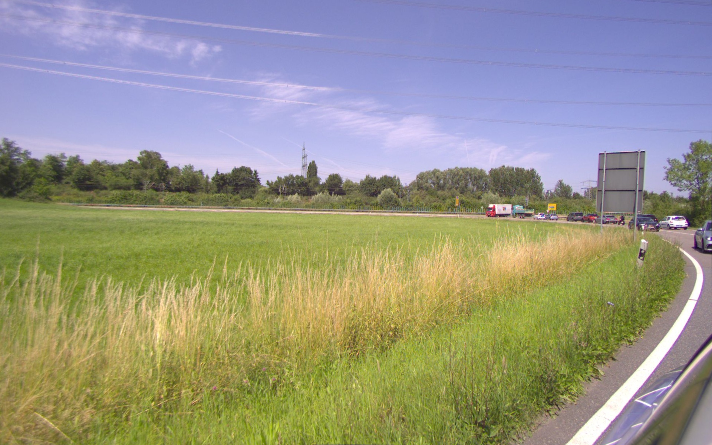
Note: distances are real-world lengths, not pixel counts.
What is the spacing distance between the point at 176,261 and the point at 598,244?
16180 millimetres

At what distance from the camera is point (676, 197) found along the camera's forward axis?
6202cm

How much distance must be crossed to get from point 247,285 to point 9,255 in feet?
40.5

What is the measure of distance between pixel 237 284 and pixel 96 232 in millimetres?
21283

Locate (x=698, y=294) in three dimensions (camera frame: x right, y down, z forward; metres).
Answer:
(6.89, 1.45, 7.30)

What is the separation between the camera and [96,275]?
13005 mm

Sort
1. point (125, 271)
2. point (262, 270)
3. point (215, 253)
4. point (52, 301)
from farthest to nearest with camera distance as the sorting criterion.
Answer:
point (215, 253), point (262, 270), point (125, 271), point (52, 301)

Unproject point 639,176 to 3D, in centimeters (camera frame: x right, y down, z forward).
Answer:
(1341, -188, 1714)

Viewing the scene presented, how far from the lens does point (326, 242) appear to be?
26.0 m

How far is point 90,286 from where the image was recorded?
11.7 meters

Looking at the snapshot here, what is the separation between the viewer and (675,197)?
205 feet

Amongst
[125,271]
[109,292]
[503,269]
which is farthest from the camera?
[125,271]

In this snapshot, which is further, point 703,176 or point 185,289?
point 703,176

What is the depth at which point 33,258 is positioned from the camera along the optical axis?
50.4ft

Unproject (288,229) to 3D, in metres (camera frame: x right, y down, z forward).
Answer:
(-6.02, 1.05, 35.40)

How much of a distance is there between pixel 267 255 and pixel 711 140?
55219mm

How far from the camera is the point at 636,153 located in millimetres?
17192

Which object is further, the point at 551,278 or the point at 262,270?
the point at 262,270

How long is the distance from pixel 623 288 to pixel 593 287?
0.46 m

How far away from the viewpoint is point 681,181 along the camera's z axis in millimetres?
45065

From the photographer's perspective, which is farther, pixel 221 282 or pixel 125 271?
pixel 125 271

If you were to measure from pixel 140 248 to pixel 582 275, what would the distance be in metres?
19.3

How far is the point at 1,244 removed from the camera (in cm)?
2048
